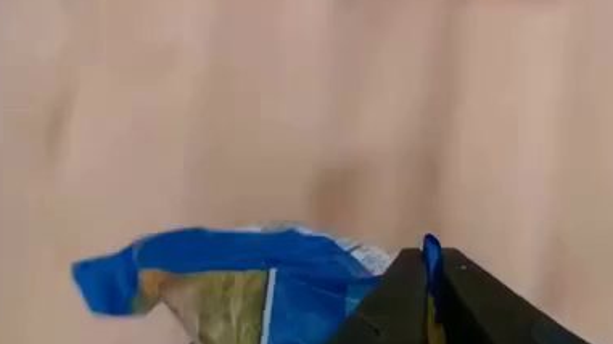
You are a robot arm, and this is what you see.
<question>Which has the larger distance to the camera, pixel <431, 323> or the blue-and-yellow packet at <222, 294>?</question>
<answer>the blue-and-yellow packet at <222, 294></answer>
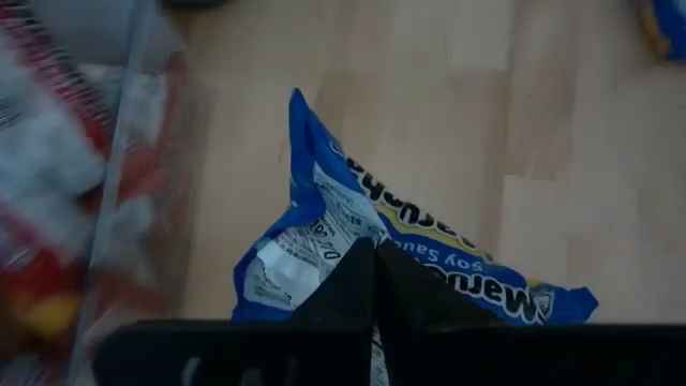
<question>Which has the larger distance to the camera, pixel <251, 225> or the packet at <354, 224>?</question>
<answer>pixel <251, 225></answer>
